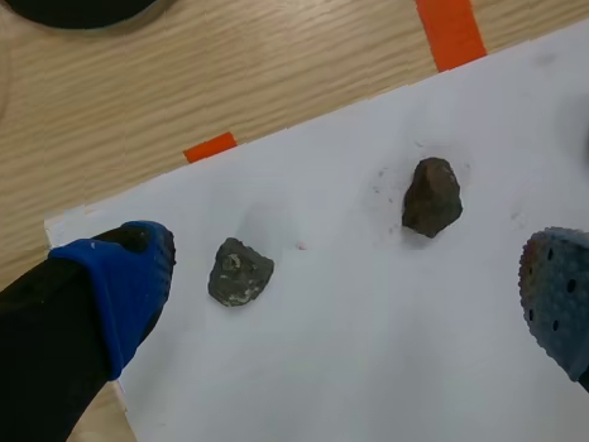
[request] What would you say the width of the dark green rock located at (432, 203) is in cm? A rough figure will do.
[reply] roughly 2 centimeters
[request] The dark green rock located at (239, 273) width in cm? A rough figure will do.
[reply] roughly 2 centimeters
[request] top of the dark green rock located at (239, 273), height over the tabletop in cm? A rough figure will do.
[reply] roughly 2 centimeters
